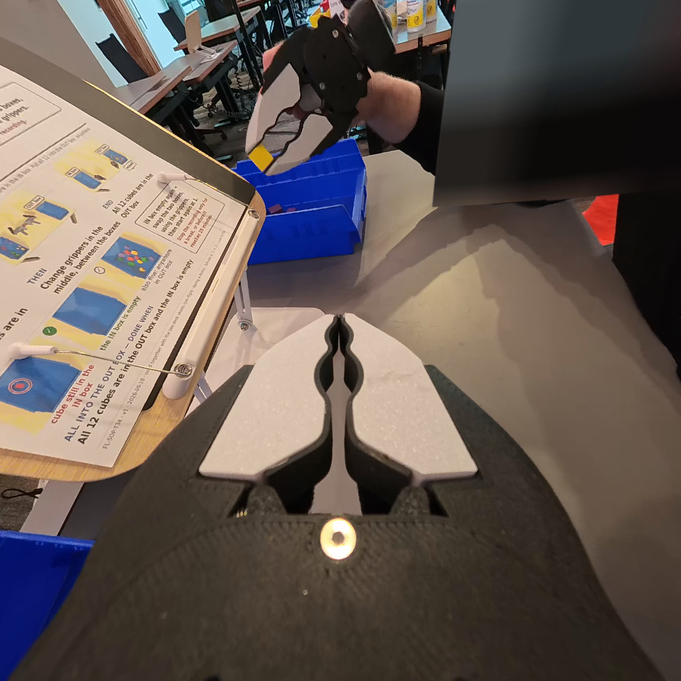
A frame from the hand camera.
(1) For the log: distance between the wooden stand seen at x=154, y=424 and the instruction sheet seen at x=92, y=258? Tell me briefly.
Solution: Looks like 13.8 cm.
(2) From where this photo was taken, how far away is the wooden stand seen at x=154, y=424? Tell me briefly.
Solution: Approximately 20.1 cm.
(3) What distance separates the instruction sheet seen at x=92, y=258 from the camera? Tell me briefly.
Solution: Somewhere near 22.1 cm.
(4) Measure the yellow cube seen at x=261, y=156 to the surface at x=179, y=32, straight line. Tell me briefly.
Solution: Approximately 491.1 cm.
